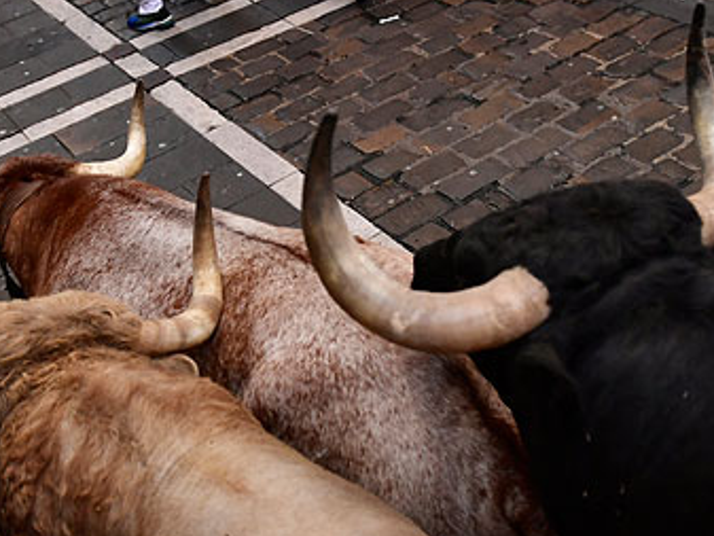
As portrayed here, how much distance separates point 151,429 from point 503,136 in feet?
12.9

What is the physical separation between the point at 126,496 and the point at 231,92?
4934mm

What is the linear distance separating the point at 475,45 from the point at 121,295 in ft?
14.2

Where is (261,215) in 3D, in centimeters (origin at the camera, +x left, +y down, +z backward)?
(58, -33, -598)

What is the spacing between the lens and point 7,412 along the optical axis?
3160 millimetres

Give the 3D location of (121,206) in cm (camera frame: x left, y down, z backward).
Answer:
(96, -25, -401)

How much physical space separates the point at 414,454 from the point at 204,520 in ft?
2.30

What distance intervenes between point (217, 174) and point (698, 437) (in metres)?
4.76

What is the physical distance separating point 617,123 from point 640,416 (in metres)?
4.29

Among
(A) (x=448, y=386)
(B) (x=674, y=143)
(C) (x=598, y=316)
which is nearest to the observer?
(C) (x=598, y=316)

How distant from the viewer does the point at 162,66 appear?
7.81 metres

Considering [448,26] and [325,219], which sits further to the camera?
[448,26]

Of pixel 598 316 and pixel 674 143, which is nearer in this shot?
pixel 598 316

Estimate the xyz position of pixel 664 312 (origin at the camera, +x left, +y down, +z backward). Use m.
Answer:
(-0.71, 0.10, -2.23)

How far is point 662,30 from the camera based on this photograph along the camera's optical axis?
22.8ft

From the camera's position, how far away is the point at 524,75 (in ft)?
22.3

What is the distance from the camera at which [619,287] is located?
7.61 feet

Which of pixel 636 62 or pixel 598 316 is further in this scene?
pixel 636 62

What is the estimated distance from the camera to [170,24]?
27.3ft

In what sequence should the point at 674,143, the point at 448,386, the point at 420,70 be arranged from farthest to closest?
the point at 420,70 > the point at 674,143 > the point at 448,386

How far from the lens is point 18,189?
4532mm

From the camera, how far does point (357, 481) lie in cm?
303

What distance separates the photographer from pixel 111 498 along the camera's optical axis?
9.23ft
